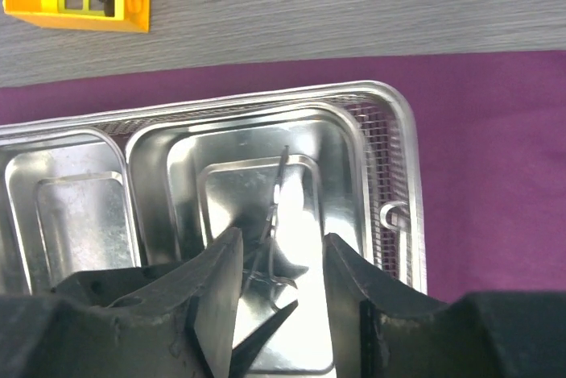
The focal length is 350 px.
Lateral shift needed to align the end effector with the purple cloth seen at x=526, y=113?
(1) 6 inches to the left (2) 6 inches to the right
2

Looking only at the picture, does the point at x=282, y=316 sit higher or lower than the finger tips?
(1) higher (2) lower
2

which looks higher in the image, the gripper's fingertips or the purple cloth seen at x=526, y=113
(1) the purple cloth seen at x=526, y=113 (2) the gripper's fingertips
1

